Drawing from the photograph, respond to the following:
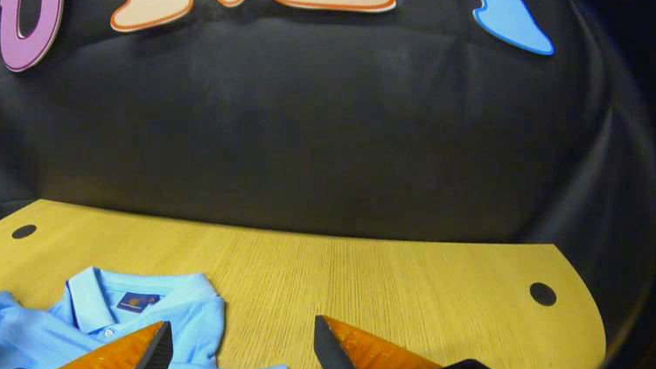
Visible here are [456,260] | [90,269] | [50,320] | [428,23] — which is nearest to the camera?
[50,320]

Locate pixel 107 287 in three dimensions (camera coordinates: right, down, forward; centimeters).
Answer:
(-22.9, 12.7, 21.0)

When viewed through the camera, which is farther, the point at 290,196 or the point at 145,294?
the point at 290,196

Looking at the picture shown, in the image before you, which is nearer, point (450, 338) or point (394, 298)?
point (450, 338)

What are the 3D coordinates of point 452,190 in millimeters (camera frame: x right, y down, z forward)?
(182, 6, 375)

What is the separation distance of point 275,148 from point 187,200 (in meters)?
0.16

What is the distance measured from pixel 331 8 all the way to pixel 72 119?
41.7cm

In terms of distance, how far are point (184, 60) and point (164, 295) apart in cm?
31.7

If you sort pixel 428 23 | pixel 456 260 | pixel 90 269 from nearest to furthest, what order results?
pixel 90 269 → pixel 428 23 → pixel 456 260

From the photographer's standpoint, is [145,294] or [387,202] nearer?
[145,294]

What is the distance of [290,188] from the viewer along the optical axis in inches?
14.34

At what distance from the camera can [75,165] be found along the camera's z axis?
0.32 metres

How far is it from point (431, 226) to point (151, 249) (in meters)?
0.40

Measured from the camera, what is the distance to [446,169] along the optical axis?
362 millimetres

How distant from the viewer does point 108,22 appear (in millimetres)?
236

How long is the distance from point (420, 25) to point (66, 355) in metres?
0.56

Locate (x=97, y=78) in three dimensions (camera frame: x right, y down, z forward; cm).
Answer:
(-30.6, -18.6, 26.8)

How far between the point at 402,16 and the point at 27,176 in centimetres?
71.5

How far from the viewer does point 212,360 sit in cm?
17.2

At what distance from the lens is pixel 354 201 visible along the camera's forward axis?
0.38 metres

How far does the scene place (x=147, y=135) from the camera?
31.6 cm

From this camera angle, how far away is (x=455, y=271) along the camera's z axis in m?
0.34

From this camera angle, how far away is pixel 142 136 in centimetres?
31.6
